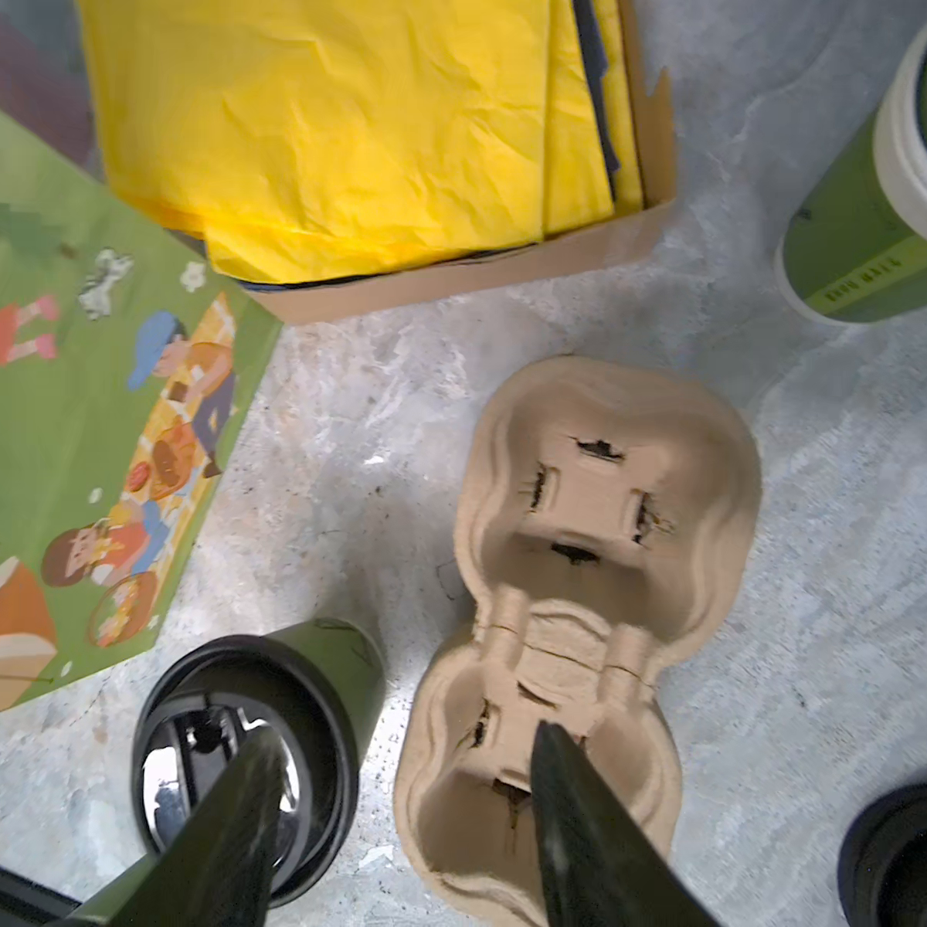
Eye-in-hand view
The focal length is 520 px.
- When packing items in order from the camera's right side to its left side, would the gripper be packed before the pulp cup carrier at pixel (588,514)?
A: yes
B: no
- B: no
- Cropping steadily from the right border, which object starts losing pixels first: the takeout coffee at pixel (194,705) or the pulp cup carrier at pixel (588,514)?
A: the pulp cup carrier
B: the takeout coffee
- A: the pulp cup carrier
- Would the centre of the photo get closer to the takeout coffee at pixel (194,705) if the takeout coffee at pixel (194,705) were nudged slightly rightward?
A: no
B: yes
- B: yes
